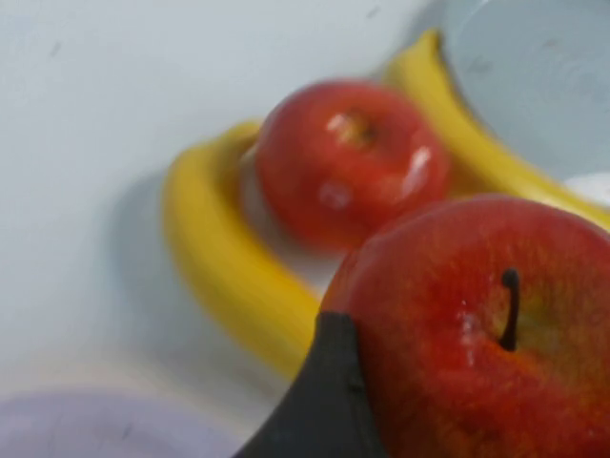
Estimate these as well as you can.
**Between the spot at (233, 301) and the spot at (255, 111), which is at greater depth?**
The spot at (255, 111).

**Between the spot at (115, 251) and the spot at (447, 276), which is at greater depth?**
The spot at (115, 251).

**Between the spot at (98, 127) and the spot at (470, 225), which is at greater depth?**
The spot at (98, 127).

**How far into the scene is the spot at (27, 368), counting from the camera?**
9.4 in.

